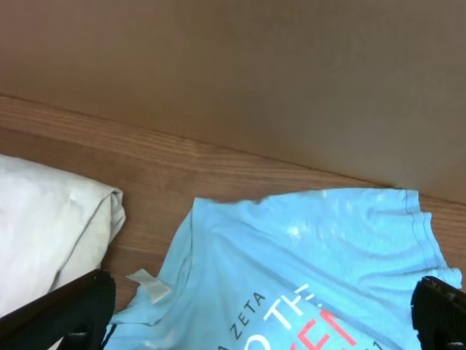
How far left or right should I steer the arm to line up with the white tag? Around 131 mm left.
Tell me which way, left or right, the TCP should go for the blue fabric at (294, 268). Going by the photo, right.
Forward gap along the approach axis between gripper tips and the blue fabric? 241 mm forward.
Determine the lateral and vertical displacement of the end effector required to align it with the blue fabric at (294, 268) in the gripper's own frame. Shift 37 mm right and 213 mm down.
